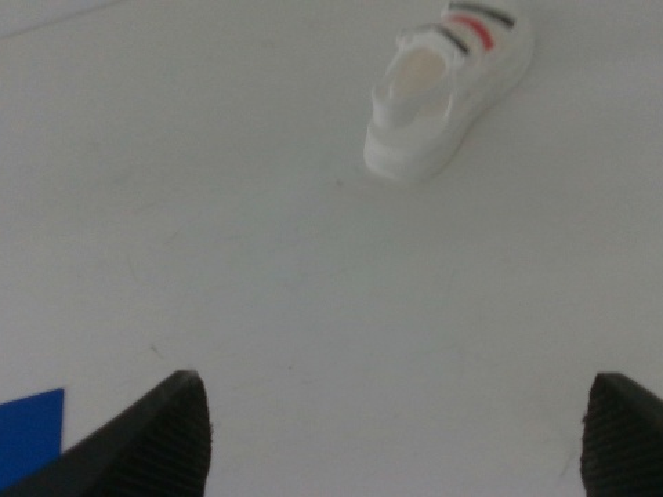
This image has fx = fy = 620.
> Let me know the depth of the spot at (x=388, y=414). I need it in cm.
Estimated at 28.7 centimetres.
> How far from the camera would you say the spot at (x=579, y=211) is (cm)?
Roughly 30.9 centimetres.
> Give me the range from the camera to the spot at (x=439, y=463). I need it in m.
Estimated at 0.271 metres.
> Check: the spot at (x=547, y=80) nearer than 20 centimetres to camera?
No
